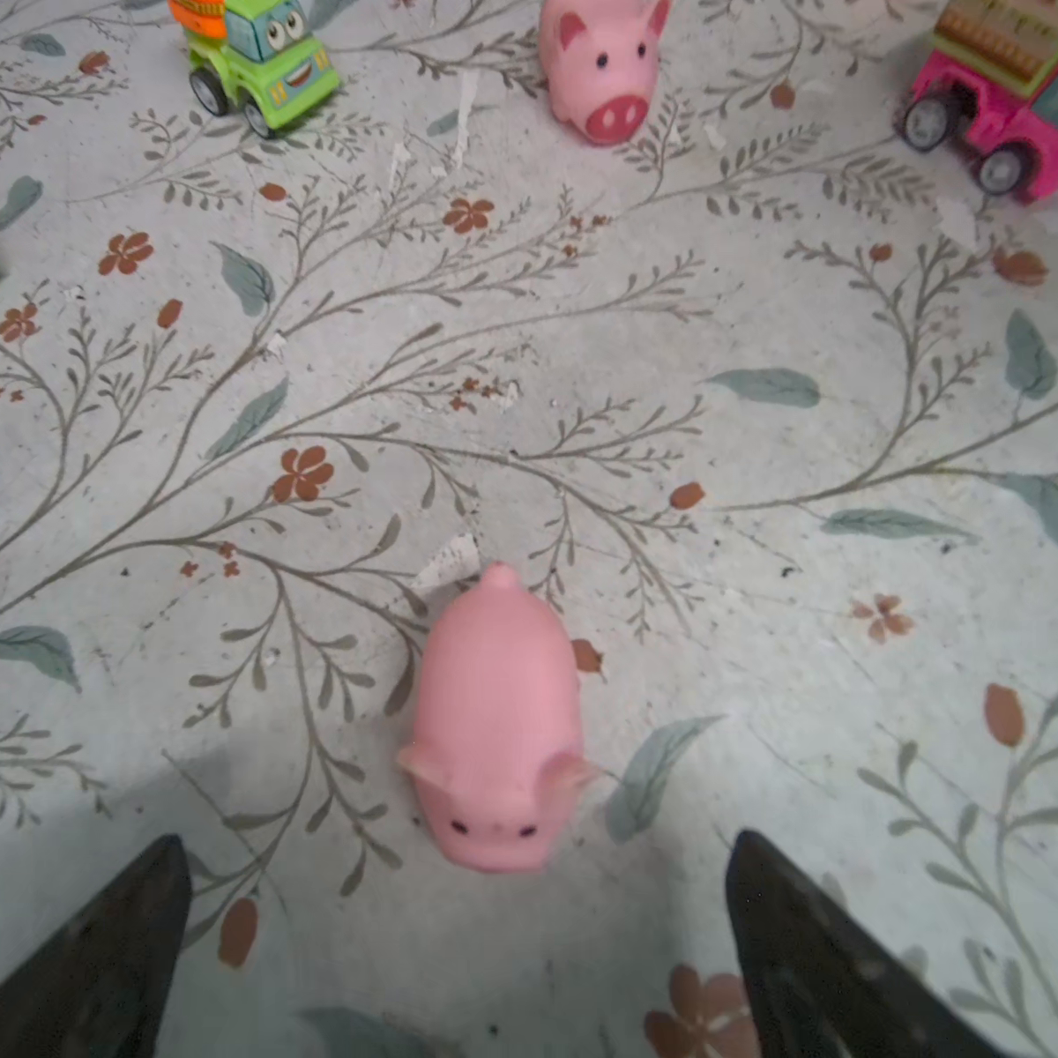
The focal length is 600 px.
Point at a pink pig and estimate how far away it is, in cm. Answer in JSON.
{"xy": [494, 758], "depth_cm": 9.7}
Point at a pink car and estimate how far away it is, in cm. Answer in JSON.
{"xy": [1034, 68], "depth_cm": 14.1}
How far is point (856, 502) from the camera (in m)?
0.133
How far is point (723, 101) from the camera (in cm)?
18.1
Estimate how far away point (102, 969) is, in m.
0.072
